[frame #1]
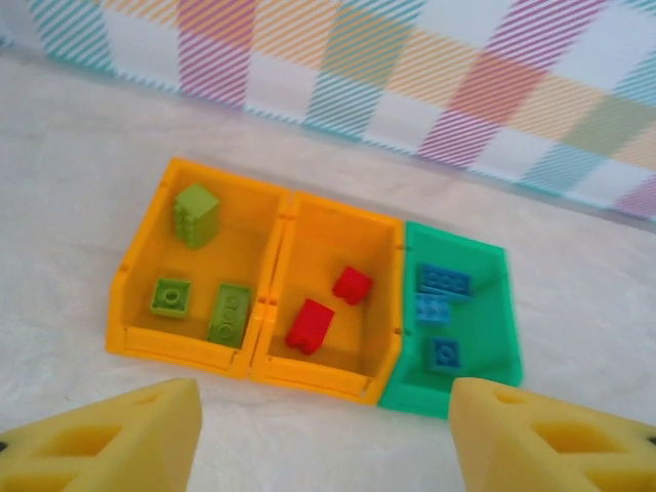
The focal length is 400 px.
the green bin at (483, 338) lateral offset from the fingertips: right 6.7 inches
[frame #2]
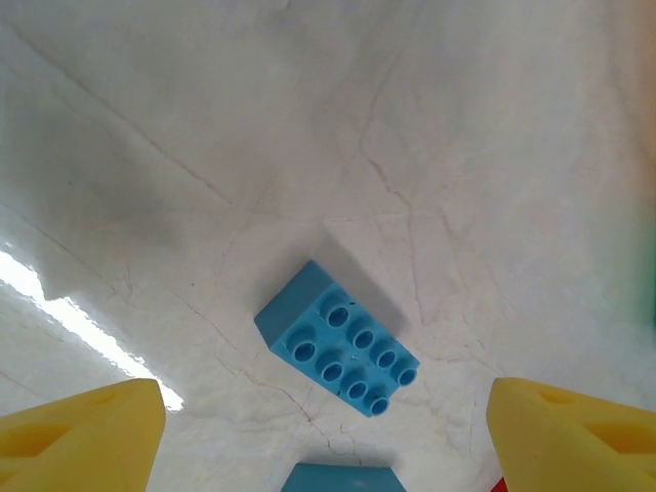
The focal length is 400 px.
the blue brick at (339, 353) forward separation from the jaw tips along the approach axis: 1.8 inches
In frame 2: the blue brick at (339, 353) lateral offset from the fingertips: right 0.2 inches
